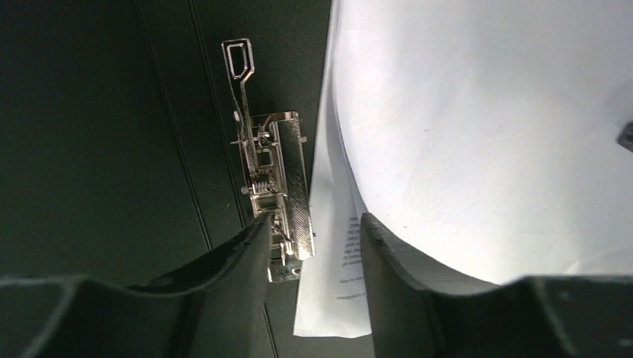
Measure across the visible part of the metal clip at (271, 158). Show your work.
Real size ≈ 2.7 cm
Edges: (242, 162), (302, 154)
Apparent size = √((302 - 242)² + (162 - 154)²) = 61 px
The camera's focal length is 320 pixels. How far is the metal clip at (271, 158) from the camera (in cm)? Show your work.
Distance = focal length · real size / apparent size = 320 · 2.7 / 61 = 14.2 cm
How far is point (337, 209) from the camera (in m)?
0.175
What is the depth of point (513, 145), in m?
0.182
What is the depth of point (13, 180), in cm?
13.4
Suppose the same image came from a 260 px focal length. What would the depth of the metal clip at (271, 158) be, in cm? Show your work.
Distance = focal length · real size / apparent size = 260 · 2.7 / 61 = 11.5 cm
